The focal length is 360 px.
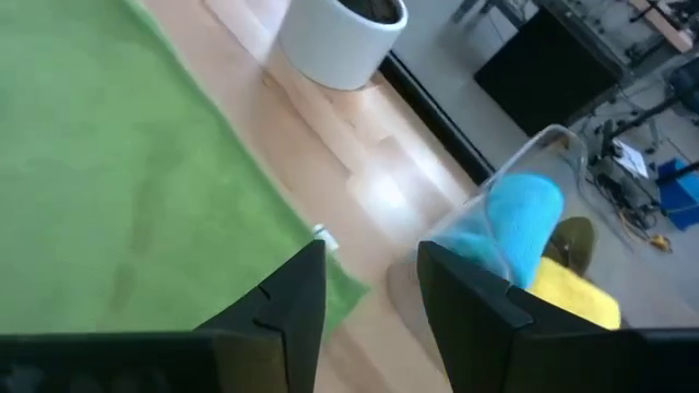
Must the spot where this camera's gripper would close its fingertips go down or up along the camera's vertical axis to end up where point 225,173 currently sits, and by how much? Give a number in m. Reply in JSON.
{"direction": "up", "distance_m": 0.034}

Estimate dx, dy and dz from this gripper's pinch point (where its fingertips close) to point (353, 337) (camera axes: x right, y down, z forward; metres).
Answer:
(-0.007, 0.071, 0.115)

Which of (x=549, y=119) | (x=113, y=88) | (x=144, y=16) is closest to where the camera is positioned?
(x=113, y=88)

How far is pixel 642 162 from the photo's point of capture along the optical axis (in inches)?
106.58

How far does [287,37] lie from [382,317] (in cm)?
24.7

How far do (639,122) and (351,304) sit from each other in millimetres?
3396

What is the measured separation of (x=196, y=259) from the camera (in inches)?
7.99

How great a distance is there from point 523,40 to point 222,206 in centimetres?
239.5

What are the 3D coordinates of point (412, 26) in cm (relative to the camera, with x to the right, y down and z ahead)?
(43.7, -116.4, 242.3)

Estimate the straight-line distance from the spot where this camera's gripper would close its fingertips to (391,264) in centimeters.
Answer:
16.1

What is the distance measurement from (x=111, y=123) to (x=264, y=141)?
9.7 centimetres

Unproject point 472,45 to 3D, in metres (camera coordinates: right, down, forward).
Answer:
(0.944, -1.153, 2.692)

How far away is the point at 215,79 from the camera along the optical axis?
0.272 m

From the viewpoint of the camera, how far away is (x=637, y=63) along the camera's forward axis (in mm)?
2384

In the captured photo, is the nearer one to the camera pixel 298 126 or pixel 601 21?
pixel 298 126

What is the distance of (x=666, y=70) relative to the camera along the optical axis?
8.958 ft

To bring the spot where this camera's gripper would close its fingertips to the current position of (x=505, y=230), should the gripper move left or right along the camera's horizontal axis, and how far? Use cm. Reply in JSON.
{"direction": "right", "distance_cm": 8.7}

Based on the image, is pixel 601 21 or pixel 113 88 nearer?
pixel 113 88

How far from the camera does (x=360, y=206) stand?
279 mm

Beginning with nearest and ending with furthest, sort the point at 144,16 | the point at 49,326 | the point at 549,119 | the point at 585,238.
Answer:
the point at 49,326 → the point at 144,16 → the point at 585,238 → the point at 549,119

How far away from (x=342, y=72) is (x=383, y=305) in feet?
0.657

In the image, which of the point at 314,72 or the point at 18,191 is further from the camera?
the point at 314,72

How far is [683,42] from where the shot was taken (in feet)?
6.549

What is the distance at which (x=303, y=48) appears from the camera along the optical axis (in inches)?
12.02

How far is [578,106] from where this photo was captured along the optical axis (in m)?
2.118

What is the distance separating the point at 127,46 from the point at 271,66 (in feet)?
0.353

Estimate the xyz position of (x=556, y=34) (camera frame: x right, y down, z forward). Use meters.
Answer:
(1.183, -0.923, 2.000)
